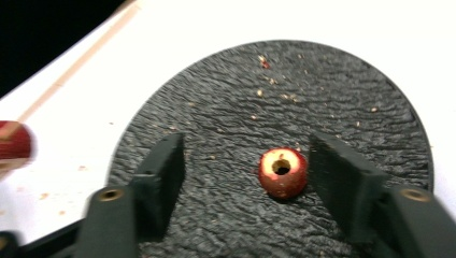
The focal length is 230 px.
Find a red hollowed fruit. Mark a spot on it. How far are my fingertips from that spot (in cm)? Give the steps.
Where the fingertips would meet: pixel (246, 142), depth ≈ 11.2 cm
Red hollowed fruit: pixel (282, 172), depth ≈ 13.5 cm
Ahead = object depth - fingertip depth = 13.5 - 11.2 = 2.3 cm
Right of the fingertips ≈ 2.3 cm
Down from the fingertips ≈ 1.9 cm
Distance = sqrt(ahead^2 + right^2 + down^2) = sqrt(2.3^2 + 2.3^2 + 1.9^2) = 3.8 cm
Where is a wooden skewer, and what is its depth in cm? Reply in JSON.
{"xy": [12, 126], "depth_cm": 11.3}
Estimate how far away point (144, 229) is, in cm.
6.9
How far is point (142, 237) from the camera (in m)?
0.069
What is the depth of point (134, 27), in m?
0.371
